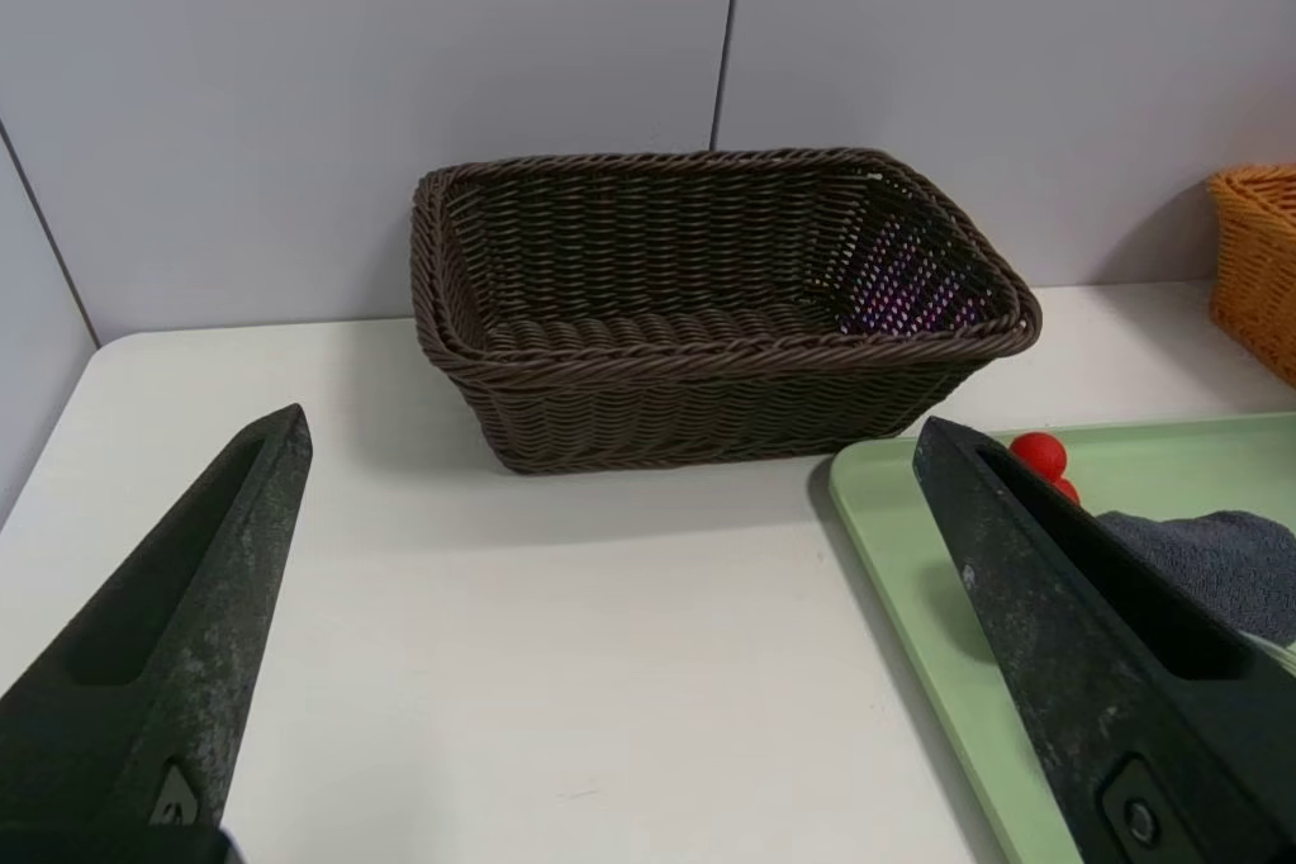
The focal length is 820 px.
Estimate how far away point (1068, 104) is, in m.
0.496
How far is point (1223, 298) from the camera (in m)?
0.540
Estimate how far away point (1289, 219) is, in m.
0.479
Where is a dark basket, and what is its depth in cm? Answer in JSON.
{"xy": [713, 305], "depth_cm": 54.1}
